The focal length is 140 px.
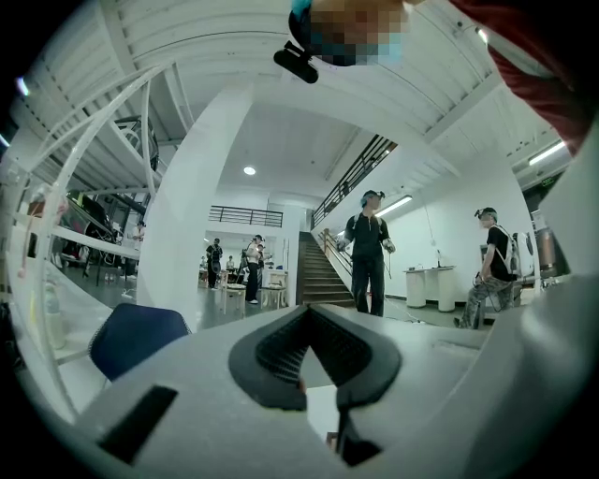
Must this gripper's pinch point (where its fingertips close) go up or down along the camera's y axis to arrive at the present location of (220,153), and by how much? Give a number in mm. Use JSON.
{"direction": "up", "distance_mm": 652}

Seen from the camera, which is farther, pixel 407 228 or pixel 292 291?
pixel 407 228

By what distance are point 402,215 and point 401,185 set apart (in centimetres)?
79.0

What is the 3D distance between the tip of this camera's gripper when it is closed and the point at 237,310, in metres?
2.22

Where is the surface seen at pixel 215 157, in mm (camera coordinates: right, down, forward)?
(-579, -544, 788)

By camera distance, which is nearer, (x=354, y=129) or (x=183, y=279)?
(x=183, y=279)

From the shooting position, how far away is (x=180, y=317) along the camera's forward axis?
40.3cm

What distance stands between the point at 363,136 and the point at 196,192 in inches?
117.74

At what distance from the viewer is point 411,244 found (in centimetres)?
285.9

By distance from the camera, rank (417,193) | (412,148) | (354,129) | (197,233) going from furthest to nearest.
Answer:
(417,193) → (354,129) → (412,148) → (197,233)

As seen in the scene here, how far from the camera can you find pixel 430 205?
7.772 feet

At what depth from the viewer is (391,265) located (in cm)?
339.8

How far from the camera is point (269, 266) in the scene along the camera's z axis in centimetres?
310.0

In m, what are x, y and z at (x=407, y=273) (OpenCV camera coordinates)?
(2.189, 0.733, 2.493)

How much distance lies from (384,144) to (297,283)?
2.97 metres

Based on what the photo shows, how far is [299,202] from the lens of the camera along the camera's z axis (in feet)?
15.00

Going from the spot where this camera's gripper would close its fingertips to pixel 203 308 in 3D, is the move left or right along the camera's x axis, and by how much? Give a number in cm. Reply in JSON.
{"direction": "left", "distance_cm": 145.0}

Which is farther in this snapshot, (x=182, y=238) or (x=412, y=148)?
(x=412, y=148)

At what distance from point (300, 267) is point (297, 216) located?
99.9 cm

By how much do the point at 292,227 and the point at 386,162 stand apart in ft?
7.05

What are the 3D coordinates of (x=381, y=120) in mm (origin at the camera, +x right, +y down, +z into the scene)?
(975, -1458, 1298)

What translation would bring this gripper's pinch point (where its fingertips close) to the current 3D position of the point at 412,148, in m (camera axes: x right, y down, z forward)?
(1.696, -1.452, 1.523)

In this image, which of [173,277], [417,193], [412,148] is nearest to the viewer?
[173,277]

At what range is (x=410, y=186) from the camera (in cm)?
283.5

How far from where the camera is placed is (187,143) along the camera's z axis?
1.855 ft

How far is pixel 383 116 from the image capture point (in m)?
1.24

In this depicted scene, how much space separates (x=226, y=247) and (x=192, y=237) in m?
3.77
